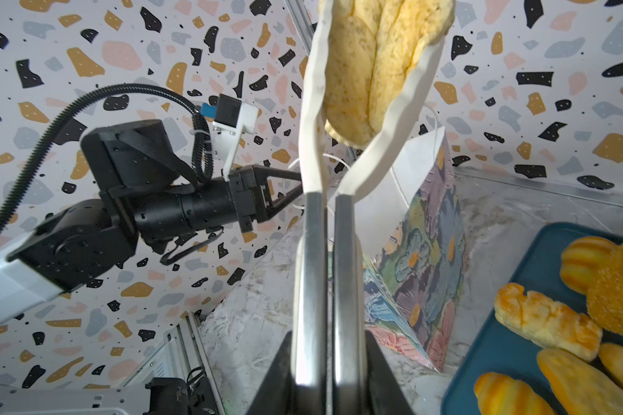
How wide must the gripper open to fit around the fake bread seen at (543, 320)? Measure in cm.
6.1 centimetres.

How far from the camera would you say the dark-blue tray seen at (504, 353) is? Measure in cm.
35.6 centimetres.

